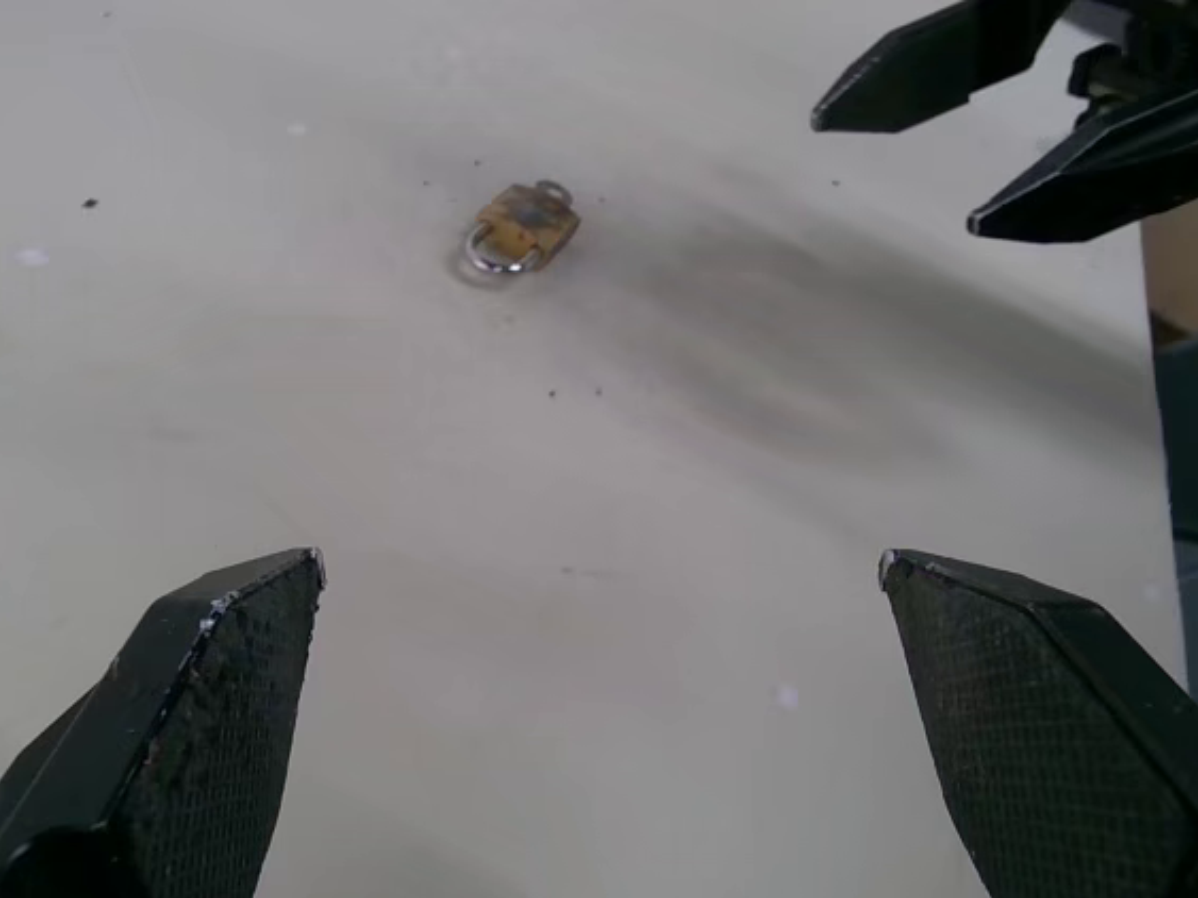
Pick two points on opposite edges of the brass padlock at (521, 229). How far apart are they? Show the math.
Real size ~ 2.4 cm
Endpoints: (494, 202), (551, 259)
Size in the image = sqrt((551 - 494)**2 + (259 - 202)**2) = 81 px
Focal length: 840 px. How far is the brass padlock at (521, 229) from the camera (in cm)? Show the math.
Distance from the camera = focal length * real size / size in the image = 840 * 2.4 / 81 = 24.9 cm
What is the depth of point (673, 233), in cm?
26.3
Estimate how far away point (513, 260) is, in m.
0.23
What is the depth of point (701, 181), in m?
0.29
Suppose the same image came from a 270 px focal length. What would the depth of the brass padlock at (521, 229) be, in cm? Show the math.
Distance from the camera = focal length * real size / size in the image = 270 * 2.4 / 81 = 8.0 cm
